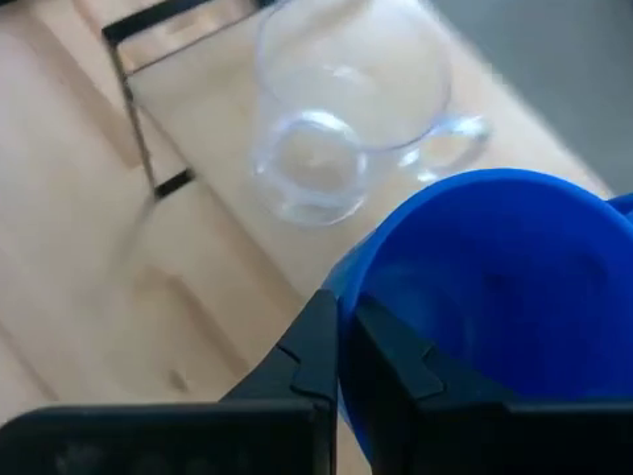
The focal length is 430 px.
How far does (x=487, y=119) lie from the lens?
0.27m

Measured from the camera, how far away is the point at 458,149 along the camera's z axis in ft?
0.84

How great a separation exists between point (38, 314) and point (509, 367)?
1.038ft

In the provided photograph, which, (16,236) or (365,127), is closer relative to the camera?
(365,127)

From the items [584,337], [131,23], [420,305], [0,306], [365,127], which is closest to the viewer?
[584,337]

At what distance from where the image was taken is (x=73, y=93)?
0.37 meters

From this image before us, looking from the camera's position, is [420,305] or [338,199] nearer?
[420,305]

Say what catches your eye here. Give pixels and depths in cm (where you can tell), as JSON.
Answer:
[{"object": "clear cup", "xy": [344, 98]}, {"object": "deep blue mug", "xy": [524, 297], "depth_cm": 14.5}]

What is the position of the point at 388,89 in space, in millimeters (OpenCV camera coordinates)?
(43, -90, 259)

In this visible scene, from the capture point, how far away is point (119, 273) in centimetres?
33.2

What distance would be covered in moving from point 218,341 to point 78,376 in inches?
3.96

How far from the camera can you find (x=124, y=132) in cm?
37.0

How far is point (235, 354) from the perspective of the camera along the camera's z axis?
0.33m

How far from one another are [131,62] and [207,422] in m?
0.43

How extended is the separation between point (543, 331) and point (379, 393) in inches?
3.55

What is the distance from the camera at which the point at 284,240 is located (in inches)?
8.46

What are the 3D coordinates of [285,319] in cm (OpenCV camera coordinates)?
(-2.5, 6.7, 34.8)

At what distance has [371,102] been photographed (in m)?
0.25
